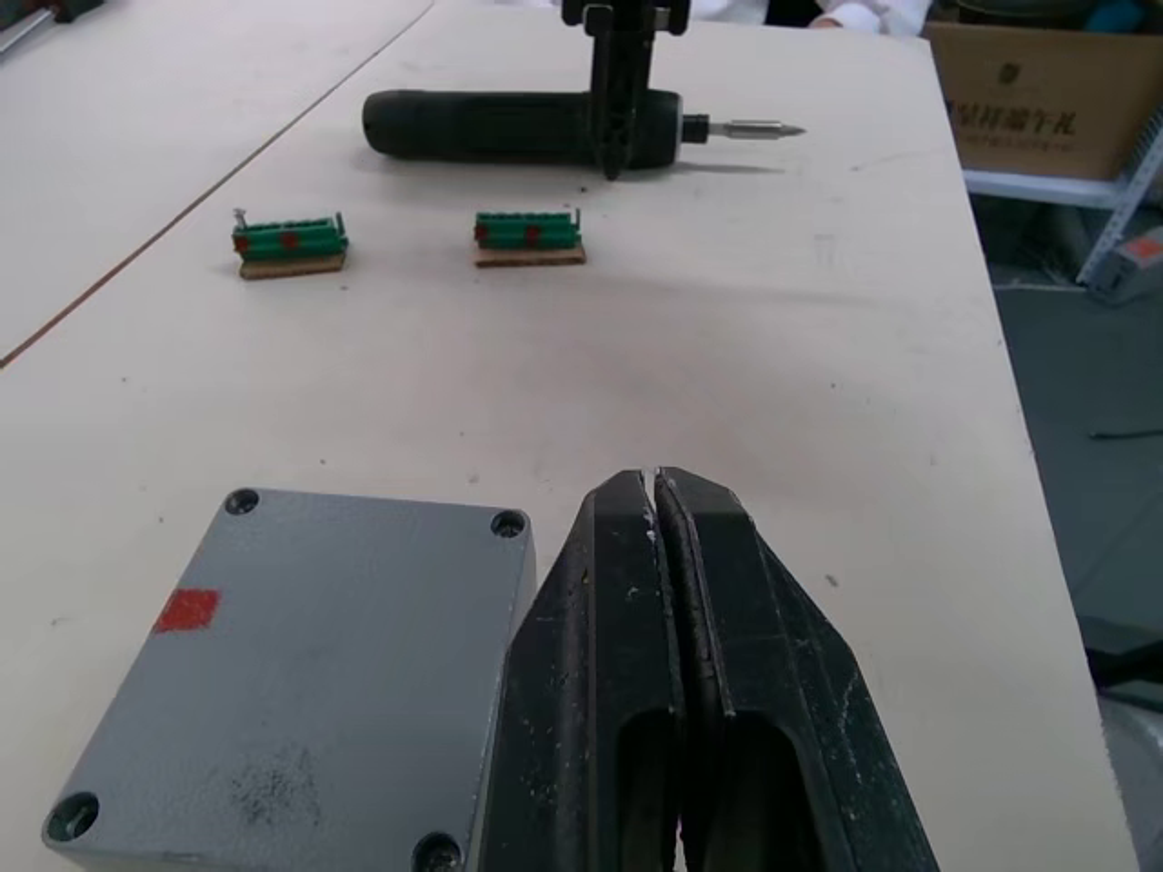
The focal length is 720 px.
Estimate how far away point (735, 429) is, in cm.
25.4
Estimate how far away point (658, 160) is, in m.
0.38
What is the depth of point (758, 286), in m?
0.32
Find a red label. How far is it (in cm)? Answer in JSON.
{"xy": [191, 607], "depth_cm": 14.6}
